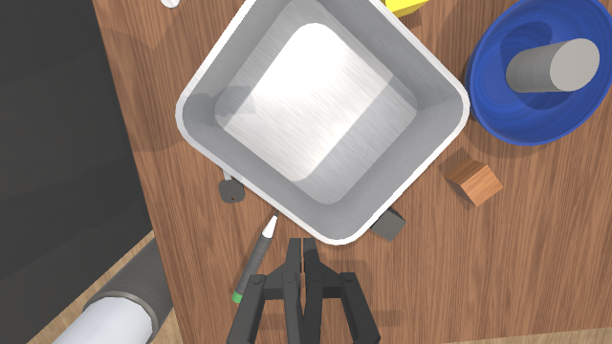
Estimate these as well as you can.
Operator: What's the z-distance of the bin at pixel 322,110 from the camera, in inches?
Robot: Approx. 11.0 inches.
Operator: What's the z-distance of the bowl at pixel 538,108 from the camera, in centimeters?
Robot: Approx. 27.6 centimeters.
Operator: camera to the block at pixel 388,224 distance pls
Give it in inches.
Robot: Approx. 11.3 inches.
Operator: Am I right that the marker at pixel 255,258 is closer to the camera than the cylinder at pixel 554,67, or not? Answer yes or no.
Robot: No.
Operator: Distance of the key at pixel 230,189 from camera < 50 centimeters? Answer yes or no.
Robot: Yes.
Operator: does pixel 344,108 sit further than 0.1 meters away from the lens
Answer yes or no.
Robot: Yes.
